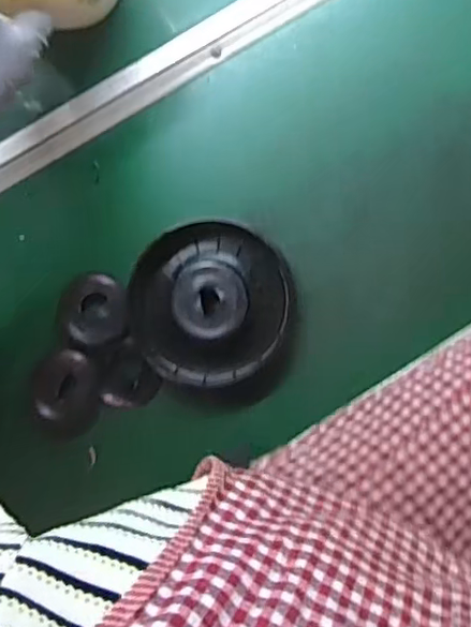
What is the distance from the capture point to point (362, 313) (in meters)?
0.526

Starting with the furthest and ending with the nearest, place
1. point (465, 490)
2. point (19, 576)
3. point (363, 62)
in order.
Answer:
point (363, 62)
point (465, 490)
point (19, 576)

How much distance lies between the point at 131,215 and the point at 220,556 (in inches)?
13.07

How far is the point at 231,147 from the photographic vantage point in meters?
0.535

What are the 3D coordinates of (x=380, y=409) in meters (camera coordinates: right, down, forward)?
(0.115, 0.069, 0.490)

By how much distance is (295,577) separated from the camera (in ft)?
1.000

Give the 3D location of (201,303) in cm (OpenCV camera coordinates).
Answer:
(-2.7, -1.4, 52.0)

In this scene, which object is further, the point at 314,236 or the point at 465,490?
the point at 314,236

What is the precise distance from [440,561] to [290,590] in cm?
12.6

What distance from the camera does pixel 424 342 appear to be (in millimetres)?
523

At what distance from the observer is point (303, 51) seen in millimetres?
517

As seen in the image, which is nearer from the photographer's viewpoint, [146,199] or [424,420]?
[424,420]

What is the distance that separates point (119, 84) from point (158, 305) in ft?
0.682

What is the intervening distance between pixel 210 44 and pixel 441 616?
46.1 centimetres

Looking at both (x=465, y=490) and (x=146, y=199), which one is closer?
(x=465, y=490)

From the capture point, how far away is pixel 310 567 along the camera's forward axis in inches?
12.32

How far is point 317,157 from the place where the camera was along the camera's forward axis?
0.523 metres

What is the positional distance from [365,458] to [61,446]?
252 mm

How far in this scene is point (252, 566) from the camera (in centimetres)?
30.3

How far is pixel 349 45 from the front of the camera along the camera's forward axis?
51.1 centimetres

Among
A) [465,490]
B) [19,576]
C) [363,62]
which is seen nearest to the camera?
[19,576]

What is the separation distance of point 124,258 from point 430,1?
370mm

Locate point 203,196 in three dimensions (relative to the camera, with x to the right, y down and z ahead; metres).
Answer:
(-0.029, -0.110, 0.542)
